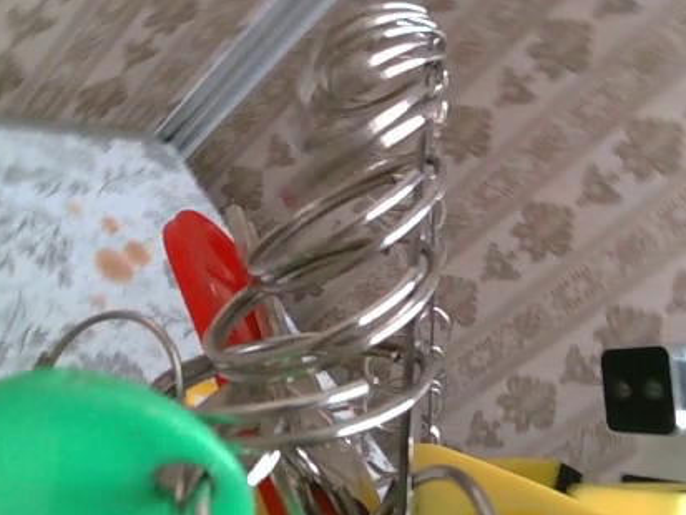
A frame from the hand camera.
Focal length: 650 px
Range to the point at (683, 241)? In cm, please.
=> 64.6 centimetres
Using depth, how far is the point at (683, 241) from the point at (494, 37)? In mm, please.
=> 297 millimetres
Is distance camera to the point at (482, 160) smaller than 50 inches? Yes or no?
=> yes
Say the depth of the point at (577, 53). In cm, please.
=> 67.4 centimetres
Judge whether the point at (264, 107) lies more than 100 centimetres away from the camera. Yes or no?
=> no
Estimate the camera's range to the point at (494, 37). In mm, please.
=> 709 millimetres
